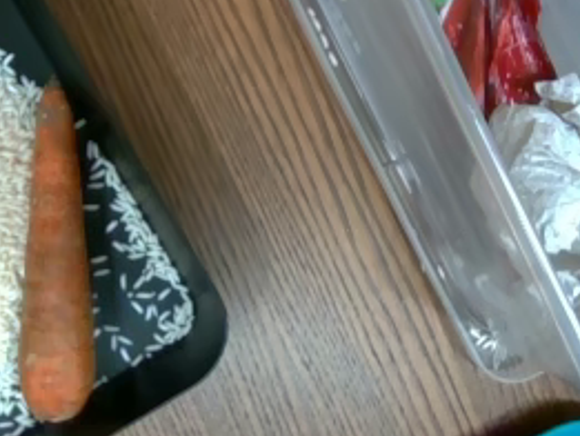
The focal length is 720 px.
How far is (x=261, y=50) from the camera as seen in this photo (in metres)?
0.306

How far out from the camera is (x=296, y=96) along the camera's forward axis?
310 millimetres

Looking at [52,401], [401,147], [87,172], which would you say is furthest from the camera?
[401,147]

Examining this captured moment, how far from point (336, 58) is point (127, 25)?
0.087 meters

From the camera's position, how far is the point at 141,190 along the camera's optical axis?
29.4 centimetres

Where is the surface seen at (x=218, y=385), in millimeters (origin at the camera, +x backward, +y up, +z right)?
(-308, -73, -31)

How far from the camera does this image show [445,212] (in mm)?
317

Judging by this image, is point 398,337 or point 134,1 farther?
point 398,337

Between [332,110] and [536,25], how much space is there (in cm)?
9.1

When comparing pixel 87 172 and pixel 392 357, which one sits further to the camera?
pixel 392 357

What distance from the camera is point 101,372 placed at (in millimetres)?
296

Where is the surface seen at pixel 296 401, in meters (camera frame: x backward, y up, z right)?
(-0.316, -0.082, 0.003)

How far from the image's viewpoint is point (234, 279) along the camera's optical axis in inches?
12.11

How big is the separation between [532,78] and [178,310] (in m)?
0.174

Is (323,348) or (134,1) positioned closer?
(134,1)

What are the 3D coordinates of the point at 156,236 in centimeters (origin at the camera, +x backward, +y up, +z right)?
(-29.9, -0.8, -5.5)

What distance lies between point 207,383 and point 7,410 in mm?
81

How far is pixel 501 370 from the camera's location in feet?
1.089

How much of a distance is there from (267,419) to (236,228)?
0.085m

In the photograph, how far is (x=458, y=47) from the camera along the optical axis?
0.299 meters

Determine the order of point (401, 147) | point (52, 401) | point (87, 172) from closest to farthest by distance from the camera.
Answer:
1. point (52, 401)
2. point (87, 172)
3. point (401, 147)

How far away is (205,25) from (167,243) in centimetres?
9.0

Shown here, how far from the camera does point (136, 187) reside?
0.294 metres
